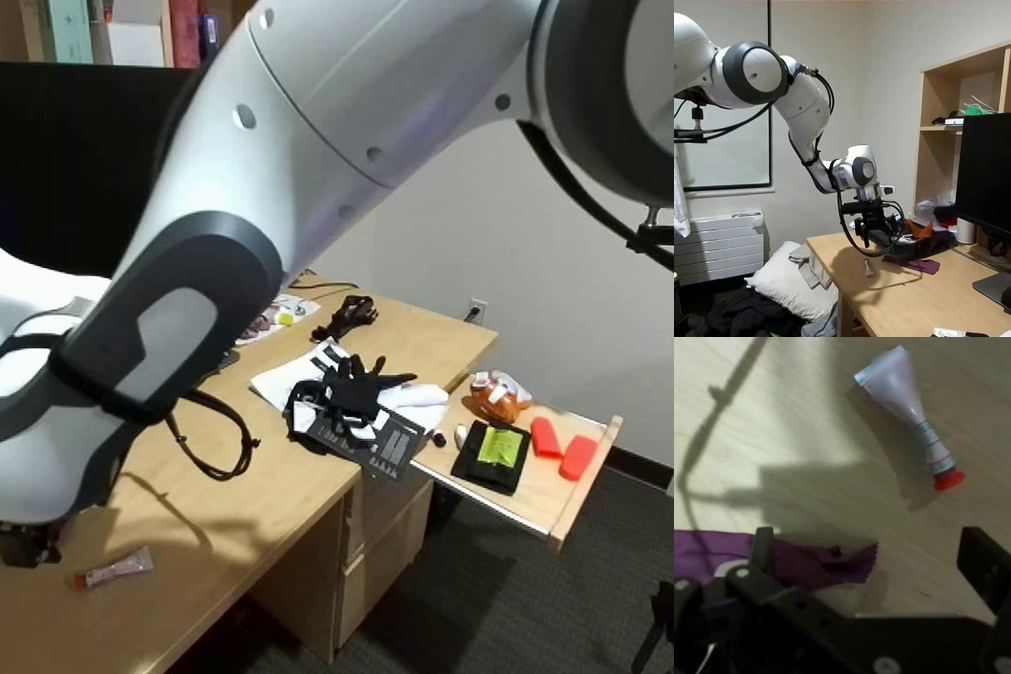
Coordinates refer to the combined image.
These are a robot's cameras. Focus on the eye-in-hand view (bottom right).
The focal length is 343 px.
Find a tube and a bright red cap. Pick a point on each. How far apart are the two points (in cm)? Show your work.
Tube: pixel (911, 411), depth ≈ 18.4 cm
Bright red cap: pixel (949, 479), depth ≈ 19.1 cm
Offset across the image ≈ 4.3 cm
Depth offset = 19.1 − 18.4 = 0.7 cm
Total distance = √(offset across the image² + depth offset²) = √(4.3² + 0.7²) = 4.4 cm
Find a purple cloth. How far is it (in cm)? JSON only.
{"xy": [803, 567], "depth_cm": 23.3}
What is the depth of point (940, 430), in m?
0.195
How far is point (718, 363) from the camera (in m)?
0.213
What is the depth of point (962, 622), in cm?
9.5
